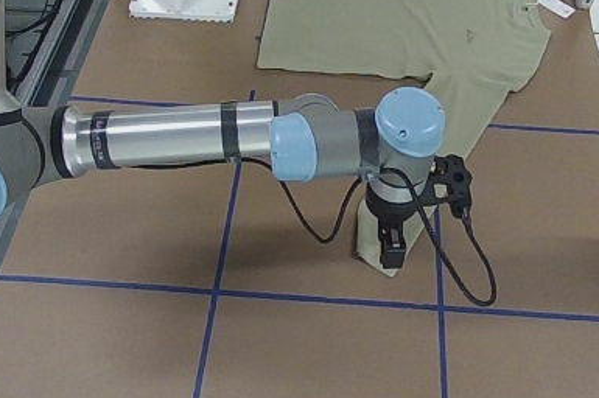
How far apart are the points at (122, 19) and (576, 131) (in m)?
1.084
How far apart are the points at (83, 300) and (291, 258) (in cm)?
37.2
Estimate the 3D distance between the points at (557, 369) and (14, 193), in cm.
85.5
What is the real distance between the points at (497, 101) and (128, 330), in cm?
86.8
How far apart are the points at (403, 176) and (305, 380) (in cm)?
46.2
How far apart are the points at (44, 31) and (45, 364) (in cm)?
177.1
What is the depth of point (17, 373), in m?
0.940
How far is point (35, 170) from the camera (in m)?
0.676
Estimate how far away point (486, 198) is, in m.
1.130
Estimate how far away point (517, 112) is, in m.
1.255
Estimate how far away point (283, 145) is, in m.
0.620
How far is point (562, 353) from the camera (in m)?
0.961
